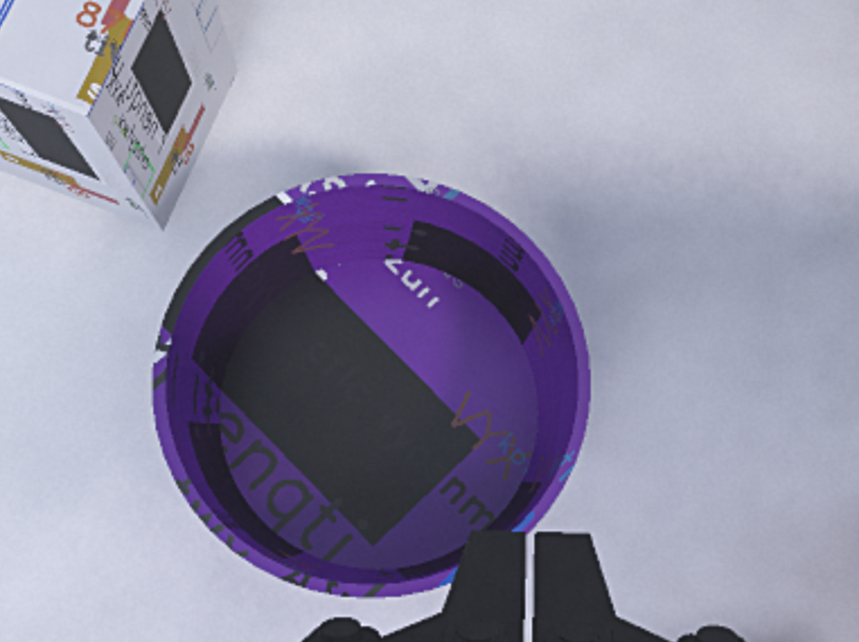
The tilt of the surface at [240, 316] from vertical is 12°.
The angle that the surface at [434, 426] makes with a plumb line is 90°.
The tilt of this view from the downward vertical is 16°.
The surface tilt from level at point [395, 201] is 87°.
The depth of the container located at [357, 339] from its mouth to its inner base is 3.1 cm.
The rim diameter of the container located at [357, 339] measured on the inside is 7.3 cm.
